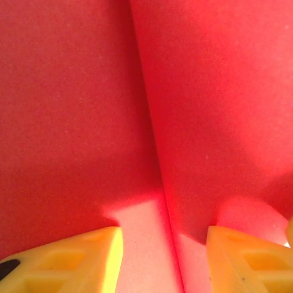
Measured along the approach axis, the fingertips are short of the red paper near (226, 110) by 1.0 centimetres.
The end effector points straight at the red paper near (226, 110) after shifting 2.1 centimetres right and 4.8 centimetres up.
